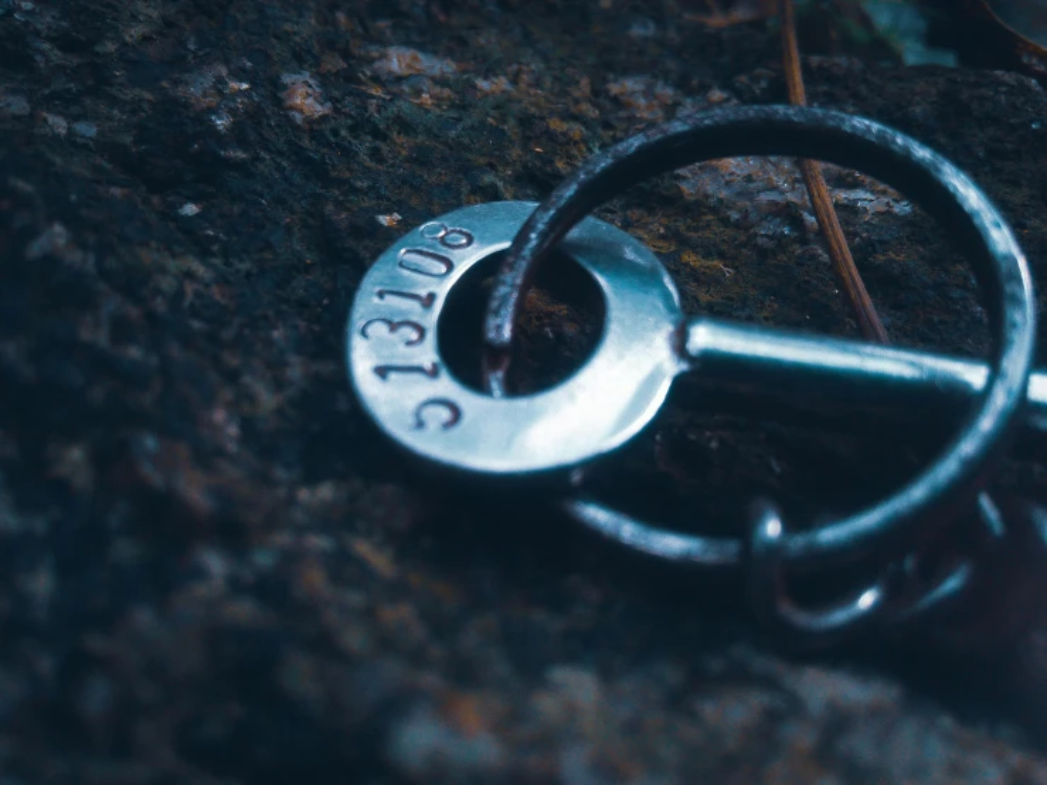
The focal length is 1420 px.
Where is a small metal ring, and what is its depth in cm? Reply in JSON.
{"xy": [866, 157], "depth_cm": 7.9}
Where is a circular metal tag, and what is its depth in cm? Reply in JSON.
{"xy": [524, 420], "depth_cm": 7.1}
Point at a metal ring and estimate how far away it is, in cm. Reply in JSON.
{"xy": [784, 605], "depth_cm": 6.7}
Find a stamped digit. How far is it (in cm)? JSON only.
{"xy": [397, 329], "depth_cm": 7.6}
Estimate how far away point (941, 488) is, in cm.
6.9
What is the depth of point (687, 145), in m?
0.080
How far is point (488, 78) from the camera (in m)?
0.095
